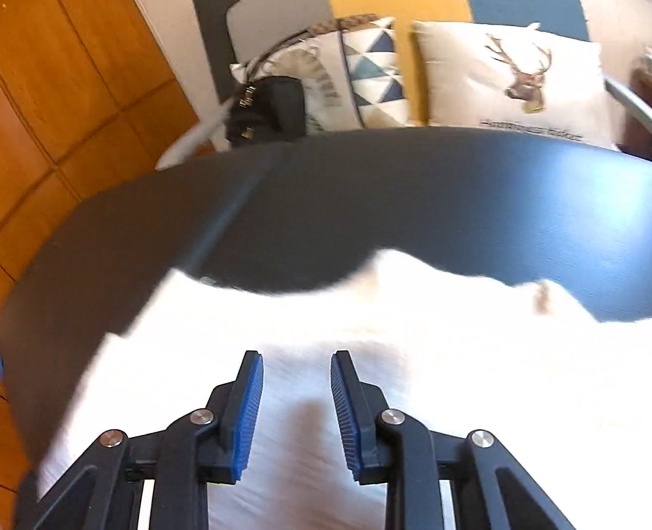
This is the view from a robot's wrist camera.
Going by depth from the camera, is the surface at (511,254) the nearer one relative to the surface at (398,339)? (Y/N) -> N
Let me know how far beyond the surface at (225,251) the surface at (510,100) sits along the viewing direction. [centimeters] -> 23.6 centimetres
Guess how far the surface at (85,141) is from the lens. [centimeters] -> 81.8 centimetres
